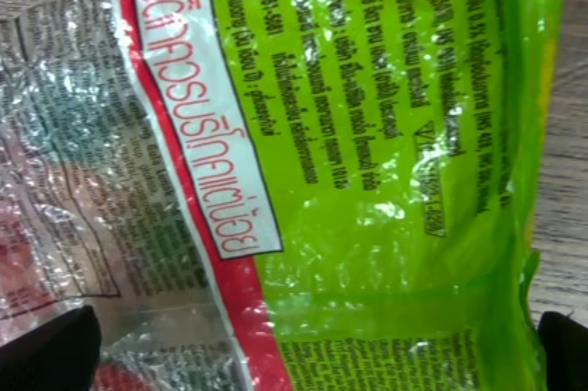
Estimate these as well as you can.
the bag located at (x=218, y=152) forward offset from the fingertips along the tool axis: 8mm
finger alignment to the bag located at (x=218, y=152): left 18mm; up 37mm
